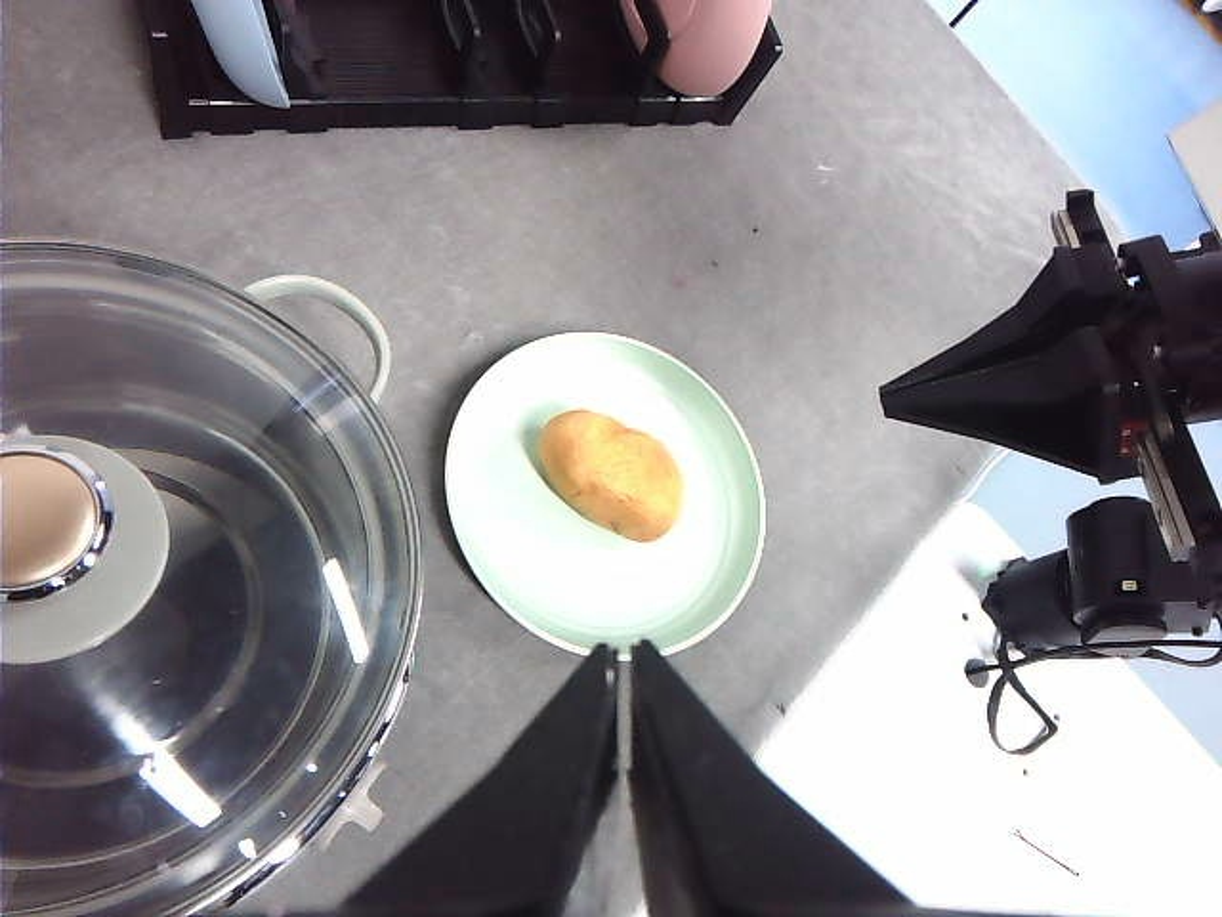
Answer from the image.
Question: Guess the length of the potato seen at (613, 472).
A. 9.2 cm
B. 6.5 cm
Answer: A. 9.2 cm

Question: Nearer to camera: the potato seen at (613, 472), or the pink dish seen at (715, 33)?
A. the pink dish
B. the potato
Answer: B. the potato

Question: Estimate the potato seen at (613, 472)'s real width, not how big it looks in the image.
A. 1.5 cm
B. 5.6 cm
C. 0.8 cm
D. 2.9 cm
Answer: B. 5.6 cm

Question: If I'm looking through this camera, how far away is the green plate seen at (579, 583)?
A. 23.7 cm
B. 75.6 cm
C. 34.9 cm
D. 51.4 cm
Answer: D. 51.4 cm

